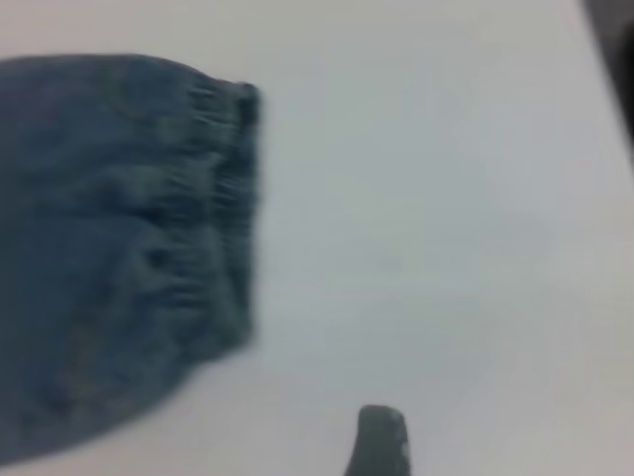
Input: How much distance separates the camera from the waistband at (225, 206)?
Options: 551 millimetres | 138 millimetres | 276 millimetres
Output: 551 millimetres
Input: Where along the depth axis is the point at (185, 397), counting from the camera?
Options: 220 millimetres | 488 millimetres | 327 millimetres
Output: 488 millimetres
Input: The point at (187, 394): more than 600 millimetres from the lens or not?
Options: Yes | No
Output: No
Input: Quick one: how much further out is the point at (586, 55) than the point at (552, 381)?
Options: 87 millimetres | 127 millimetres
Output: 127 millimetres
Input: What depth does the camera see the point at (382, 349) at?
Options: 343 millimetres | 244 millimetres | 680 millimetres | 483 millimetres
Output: 483 millimetres
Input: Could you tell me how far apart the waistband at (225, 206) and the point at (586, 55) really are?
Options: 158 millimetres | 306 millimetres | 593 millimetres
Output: 306 millimetres
